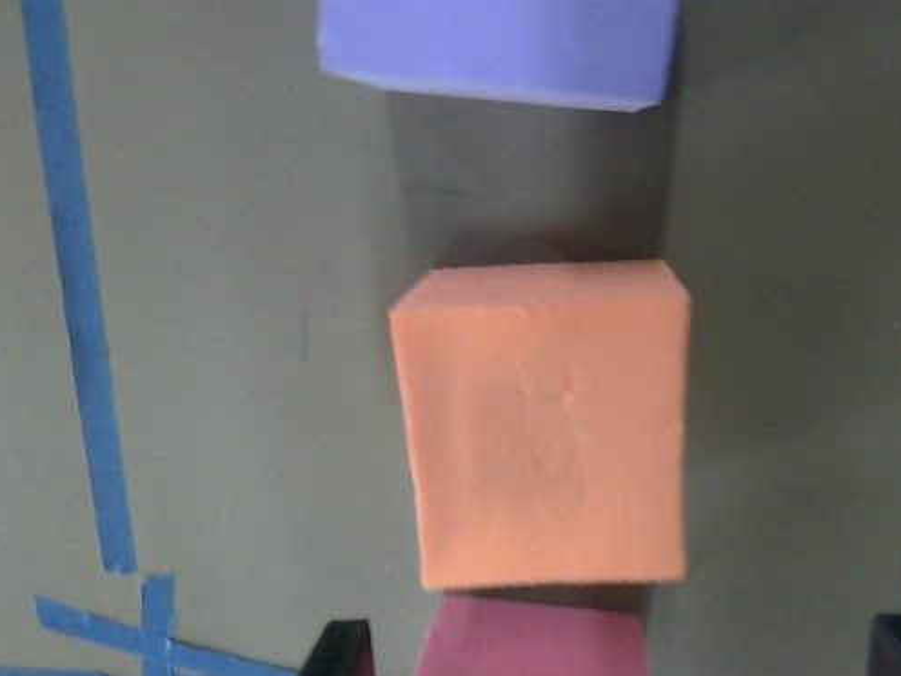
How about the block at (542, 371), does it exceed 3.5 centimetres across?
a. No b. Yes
b. Yes
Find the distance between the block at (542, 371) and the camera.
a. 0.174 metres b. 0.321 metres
a. 0.174 metres
